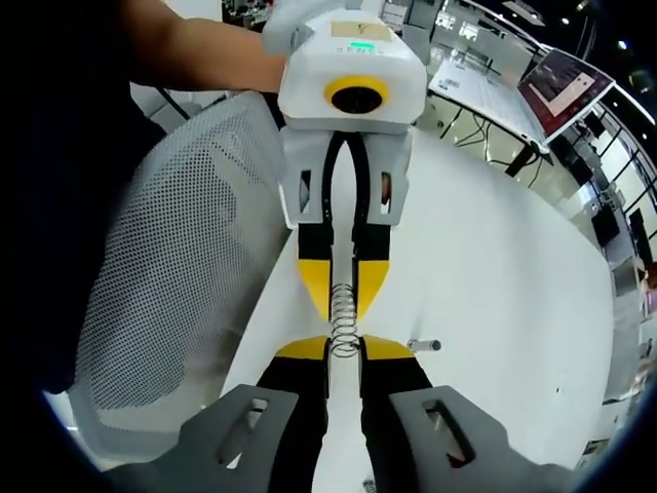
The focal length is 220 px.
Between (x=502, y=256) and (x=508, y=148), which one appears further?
(x=508, y=148)

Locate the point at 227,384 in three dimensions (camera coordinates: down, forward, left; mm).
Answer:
(164, 190, 128)

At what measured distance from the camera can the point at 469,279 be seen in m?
0.277

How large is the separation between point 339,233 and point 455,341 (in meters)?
0.216

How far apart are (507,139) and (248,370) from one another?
338.7cm

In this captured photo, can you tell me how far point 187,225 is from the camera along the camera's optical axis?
17.7cm

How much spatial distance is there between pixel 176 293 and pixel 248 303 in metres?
0.112

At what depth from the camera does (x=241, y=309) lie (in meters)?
0.256

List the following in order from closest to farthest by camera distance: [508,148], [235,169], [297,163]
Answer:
[297,163] → [235,169] → [508,148]

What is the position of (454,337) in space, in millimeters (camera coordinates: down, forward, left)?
(124, 238, -154)

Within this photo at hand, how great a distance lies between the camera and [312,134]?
0.119 meters

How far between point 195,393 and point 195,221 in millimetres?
203

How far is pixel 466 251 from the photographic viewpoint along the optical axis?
11.75 inches

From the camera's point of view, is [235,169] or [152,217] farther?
[235,169]

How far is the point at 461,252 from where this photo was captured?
0.973ft

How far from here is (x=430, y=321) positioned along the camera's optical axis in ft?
0.808

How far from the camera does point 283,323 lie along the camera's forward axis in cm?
23.3
